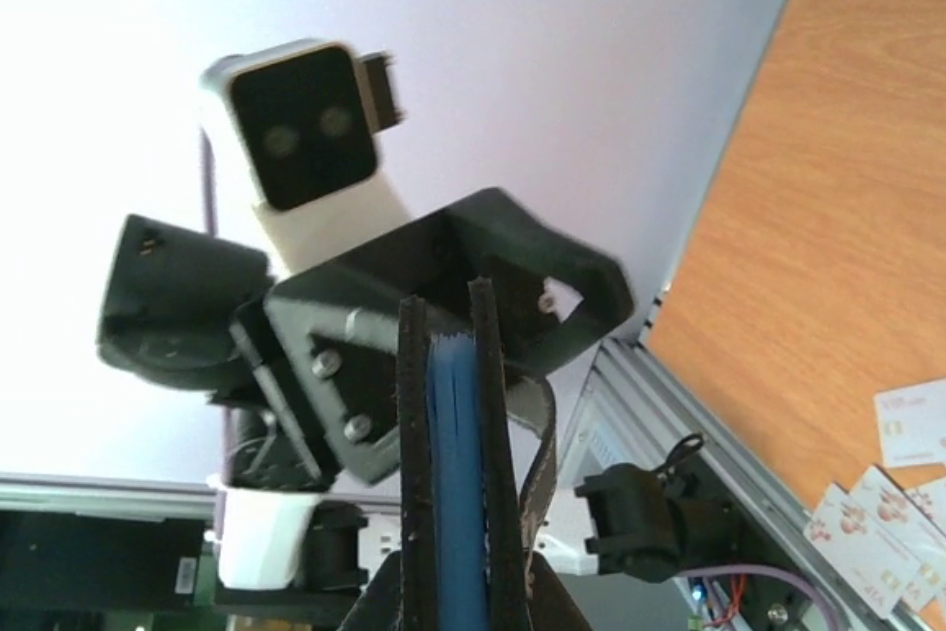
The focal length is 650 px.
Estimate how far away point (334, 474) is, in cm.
21.2
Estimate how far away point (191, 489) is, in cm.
80.7
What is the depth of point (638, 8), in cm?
63.4
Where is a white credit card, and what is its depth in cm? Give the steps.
Position in the image: (932, 422)
Edge pixels: (930, 382), (941, 463)
Size in the image = √((941 − 930)² + (463 − 382)²) = 82 px
Real size ≈ 5.4 cm
Depth = focal length × real size / size in the image = 650 × 5.4 / 82 = 42.8 cm
